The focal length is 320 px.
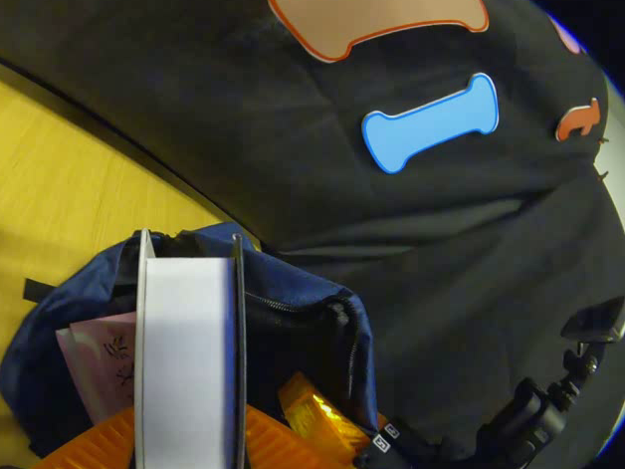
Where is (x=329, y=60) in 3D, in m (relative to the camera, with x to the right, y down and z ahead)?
(0.043, -0.242, 0.346)

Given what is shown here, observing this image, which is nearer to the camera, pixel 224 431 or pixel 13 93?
pixel 224 431

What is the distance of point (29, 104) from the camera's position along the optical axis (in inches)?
10.88

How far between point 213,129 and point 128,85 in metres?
0.140

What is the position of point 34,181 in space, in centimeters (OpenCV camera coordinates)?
(-30.8, -8.4, 26.0)

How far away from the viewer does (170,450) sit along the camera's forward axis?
0.258 feet

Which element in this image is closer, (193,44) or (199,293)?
(199,293)

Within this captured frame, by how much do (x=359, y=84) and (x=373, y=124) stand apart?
0.082 meters

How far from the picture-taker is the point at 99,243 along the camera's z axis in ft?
1.080

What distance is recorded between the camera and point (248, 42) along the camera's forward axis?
0.296 m

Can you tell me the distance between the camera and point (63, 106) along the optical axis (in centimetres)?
33.7

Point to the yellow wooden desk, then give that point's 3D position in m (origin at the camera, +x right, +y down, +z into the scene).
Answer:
(27,203), at (-0.299, -0.051, 0.242)

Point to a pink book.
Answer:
(104, 368)

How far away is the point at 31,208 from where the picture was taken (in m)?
0.246

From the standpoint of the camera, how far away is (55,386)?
0.589 ft

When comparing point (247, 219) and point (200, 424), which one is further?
point (247, 219)

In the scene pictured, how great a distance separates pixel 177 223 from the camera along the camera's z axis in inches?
20.13

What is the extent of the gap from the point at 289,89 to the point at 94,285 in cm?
35.2

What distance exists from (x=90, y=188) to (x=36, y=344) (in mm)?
256
